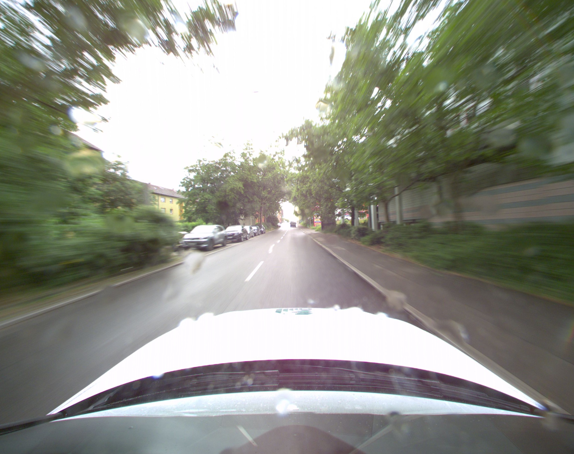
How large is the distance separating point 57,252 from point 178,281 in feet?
8.64

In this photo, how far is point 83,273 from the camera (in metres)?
5.73

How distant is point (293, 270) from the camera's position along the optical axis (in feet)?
24.3

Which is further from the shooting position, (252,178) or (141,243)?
(252,178)

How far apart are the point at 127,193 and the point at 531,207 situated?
34.1m

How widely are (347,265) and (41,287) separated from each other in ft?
26.9

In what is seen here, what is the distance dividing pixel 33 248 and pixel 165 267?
390 centimetres

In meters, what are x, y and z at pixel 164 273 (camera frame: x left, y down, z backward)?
(4.07, 1.52, -7.55)

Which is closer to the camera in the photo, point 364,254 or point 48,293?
point 48,293

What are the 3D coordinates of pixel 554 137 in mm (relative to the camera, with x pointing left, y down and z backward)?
(-3855, -1278, -3123)

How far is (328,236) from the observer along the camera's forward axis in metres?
22.9

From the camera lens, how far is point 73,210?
5.27m

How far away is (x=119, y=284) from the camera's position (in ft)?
19.7

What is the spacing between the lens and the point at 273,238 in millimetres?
23908

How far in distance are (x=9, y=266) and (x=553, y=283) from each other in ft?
31.4

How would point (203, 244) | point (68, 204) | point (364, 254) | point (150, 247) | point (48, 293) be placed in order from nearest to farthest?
1. point (48, 293)
2. point (68, 204)
3. point (150, 247)
4. point (364, 254)
5. point (203, 244)

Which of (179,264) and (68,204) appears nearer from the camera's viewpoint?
(68,204)

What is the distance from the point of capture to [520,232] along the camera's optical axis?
484 cm

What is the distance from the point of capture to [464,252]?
18.9 ft

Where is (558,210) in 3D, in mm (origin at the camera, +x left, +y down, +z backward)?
(-10265, -623, -8214)

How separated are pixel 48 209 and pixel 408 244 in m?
10.2

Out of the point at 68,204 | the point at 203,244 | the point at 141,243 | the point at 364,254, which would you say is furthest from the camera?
the point at 203,244

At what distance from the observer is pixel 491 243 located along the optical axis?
5.09 meters
